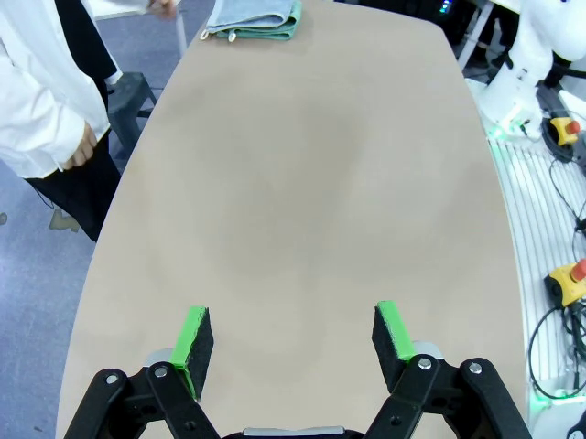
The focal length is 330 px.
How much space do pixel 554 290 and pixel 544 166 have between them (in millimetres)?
382

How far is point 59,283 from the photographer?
1223 mm

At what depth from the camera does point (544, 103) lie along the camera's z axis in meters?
0.783

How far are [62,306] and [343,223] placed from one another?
53.43 inches

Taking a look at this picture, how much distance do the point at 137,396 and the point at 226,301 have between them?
0.965ft

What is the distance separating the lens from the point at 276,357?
34.8 cm

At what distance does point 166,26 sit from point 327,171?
250.8 cm

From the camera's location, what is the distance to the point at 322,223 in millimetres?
428

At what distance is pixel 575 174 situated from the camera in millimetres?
726

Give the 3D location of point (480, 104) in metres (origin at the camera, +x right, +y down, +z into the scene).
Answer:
(0.519, -0.335, 0.772)

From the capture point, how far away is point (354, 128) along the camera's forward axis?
0.511 metres

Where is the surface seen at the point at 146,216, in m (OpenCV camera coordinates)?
(-0.197, -0.013, 0.418)

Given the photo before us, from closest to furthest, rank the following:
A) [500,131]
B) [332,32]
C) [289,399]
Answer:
1. [289,399]
2. [332,32]
3. [500,131]

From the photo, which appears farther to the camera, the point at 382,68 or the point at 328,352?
the point at 382,68

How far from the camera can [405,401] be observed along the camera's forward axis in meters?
0.076

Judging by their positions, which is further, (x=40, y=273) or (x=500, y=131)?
(x=40, y=273)

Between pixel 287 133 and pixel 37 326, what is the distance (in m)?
1.427

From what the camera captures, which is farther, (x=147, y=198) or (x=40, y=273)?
(x=40, y=273)

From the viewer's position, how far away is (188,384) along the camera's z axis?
9.7 cm

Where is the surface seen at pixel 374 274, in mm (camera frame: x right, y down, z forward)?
(103, 61, 401)

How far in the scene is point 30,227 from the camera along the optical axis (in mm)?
1328

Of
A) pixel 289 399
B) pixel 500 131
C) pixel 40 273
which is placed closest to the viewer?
pixel 289 399

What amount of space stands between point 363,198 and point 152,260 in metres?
0.292
